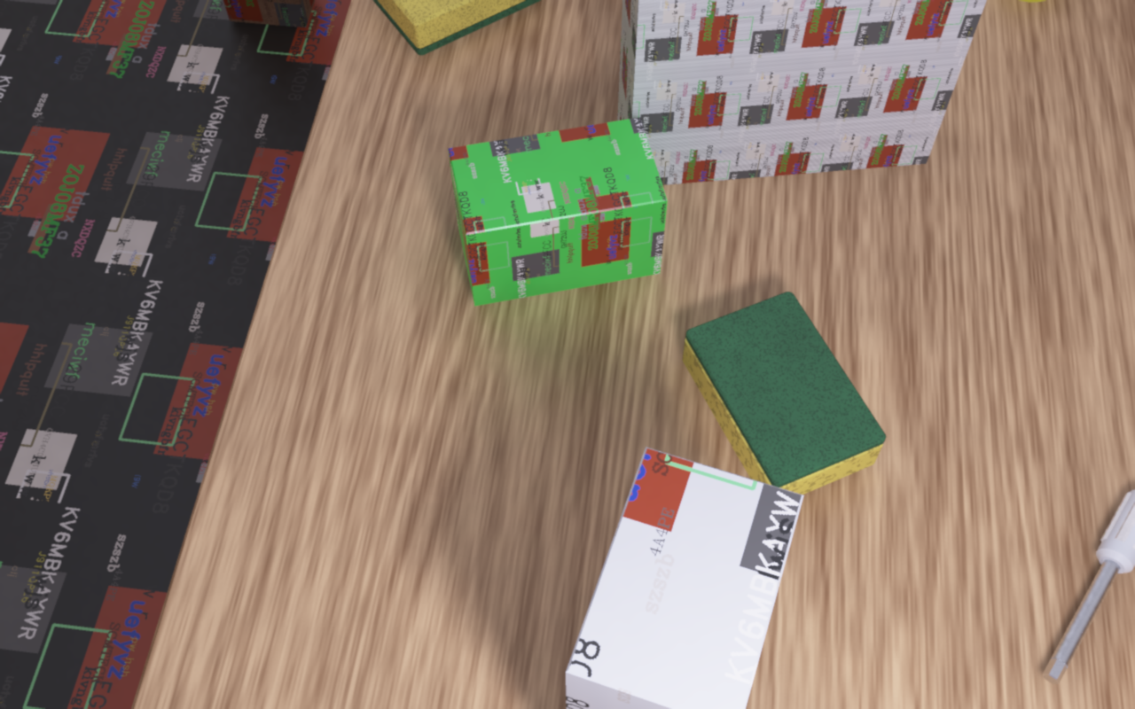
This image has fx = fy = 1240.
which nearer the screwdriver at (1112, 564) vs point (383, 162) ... screwdriver at (1112, 564)
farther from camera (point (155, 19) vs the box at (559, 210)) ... point (155, 19)
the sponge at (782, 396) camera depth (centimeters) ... 68.1
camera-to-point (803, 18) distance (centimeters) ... 68.7
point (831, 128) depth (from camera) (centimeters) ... 76.9
